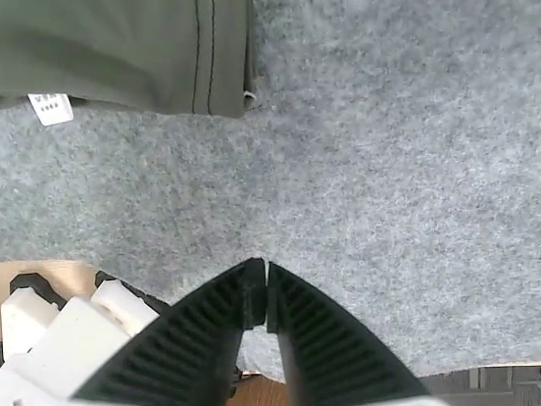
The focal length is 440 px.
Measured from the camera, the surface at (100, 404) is 80mm away.
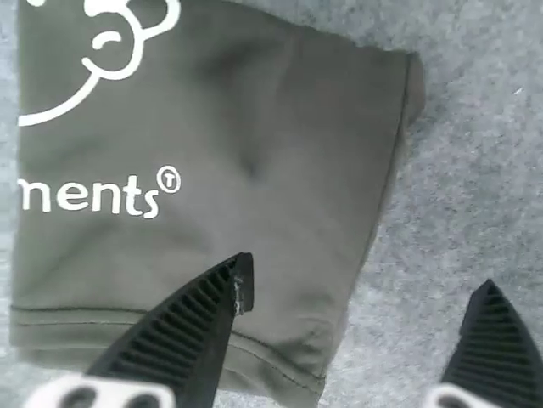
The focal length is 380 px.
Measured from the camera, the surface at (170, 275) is 188mm away.
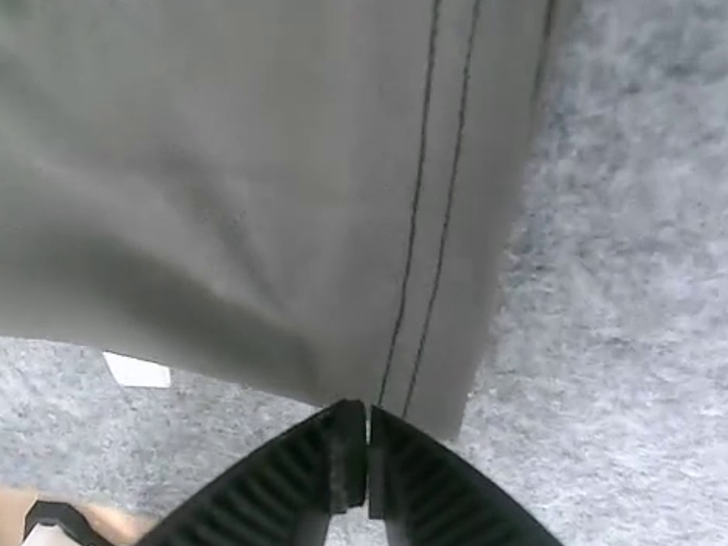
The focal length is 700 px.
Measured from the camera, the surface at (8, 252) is 169mm away.
